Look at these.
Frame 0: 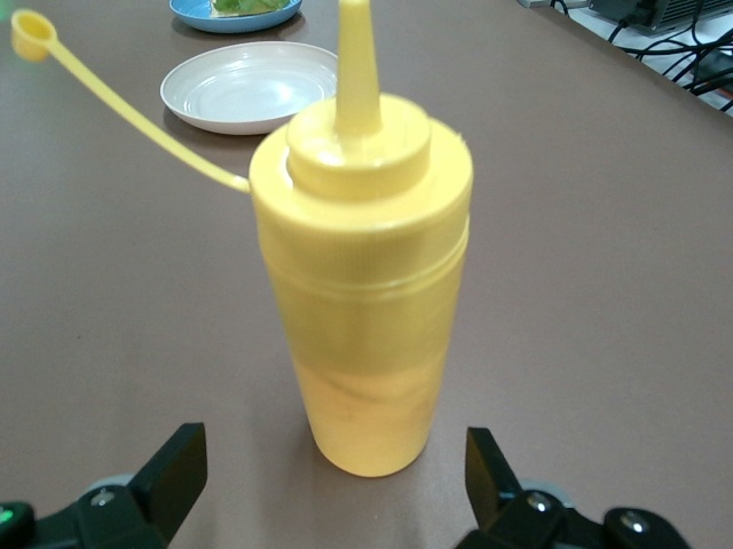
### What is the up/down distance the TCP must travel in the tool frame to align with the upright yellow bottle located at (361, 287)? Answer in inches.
2.5 inches up

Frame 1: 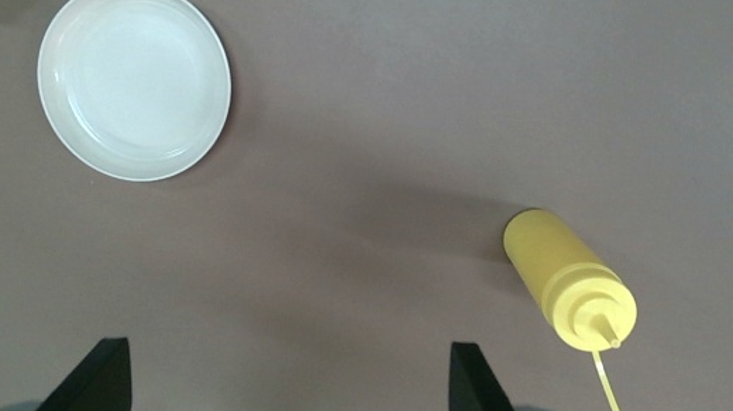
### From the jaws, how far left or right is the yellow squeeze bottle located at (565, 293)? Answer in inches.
7.4 inches right

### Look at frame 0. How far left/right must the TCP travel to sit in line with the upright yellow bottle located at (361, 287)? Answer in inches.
0.3 inches right

